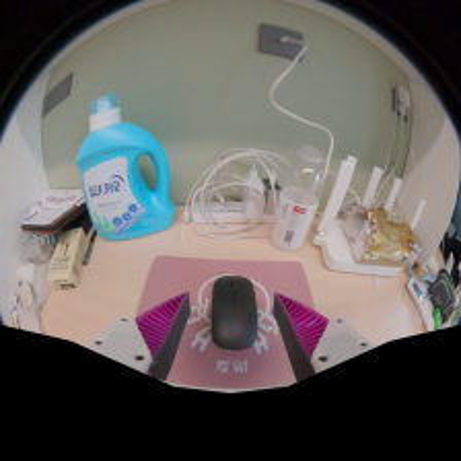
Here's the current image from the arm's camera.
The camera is 23.6cm above the table.
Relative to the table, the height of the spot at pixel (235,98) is 24.7cm.
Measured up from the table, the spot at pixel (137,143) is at 18.1cm.
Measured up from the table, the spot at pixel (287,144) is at 16.1cm.
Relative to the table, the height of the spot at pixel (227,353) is 0.0cm.
